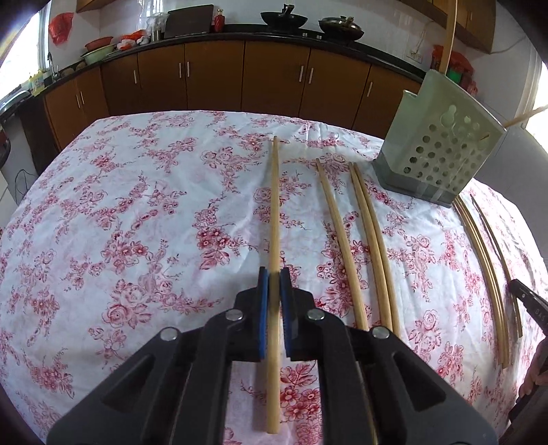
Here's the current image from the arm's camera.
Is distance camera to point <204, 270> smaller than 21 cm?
Yes
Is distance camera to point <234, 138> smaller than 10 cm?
No
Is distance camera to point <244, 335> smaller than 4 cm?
No
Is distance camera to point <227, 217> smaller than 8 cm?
No
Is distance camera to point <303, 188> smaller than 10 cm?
No
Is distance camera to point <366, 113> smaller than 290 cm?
Yes
